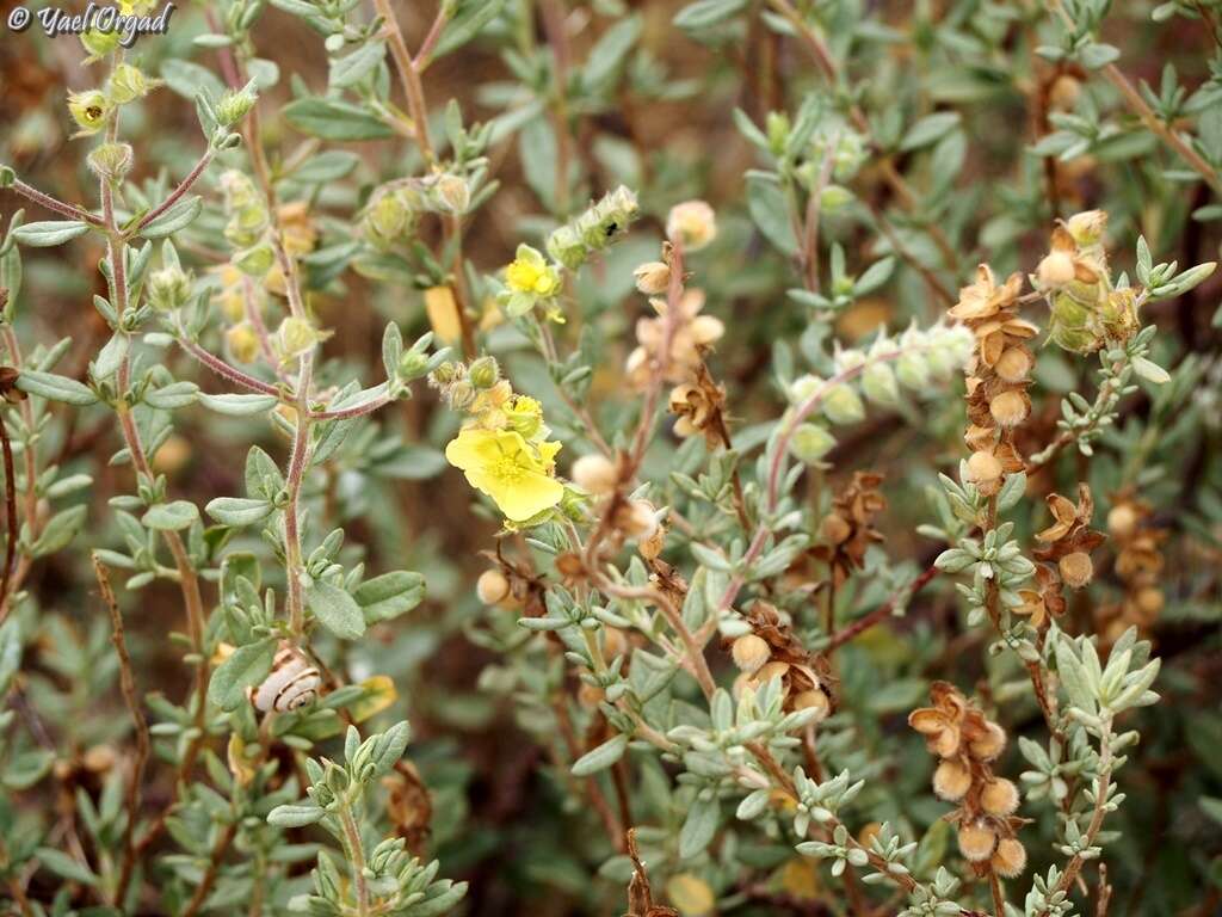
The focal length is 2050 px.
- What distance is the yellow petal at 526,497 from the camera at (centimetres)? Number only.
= 24.2
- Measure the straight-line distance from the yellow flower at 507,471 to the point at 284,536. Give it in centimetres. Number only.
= 3.1
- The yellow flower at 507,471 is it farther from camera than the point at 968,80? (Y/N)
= N
